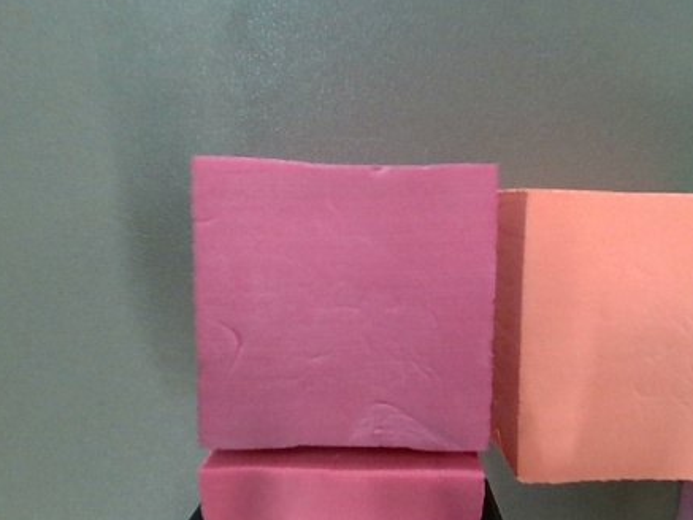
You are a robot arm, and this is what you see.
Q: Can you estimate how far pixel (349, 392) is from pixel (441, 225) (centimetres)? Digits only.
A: 3.7
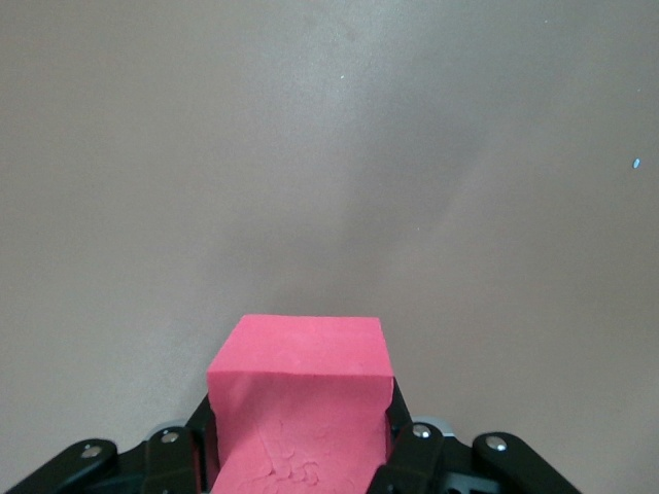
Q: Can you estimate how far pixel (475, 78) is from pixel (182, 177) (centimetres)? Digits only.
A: 23.7
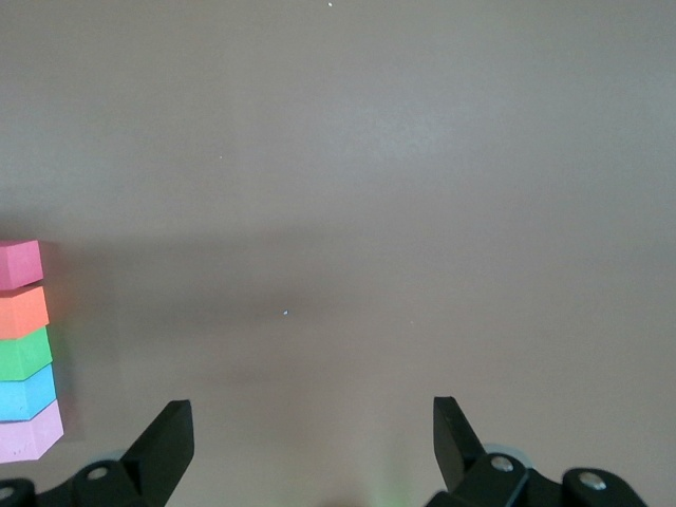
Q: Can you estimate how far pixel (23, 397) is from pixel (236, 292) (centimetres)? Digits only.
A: 33.6
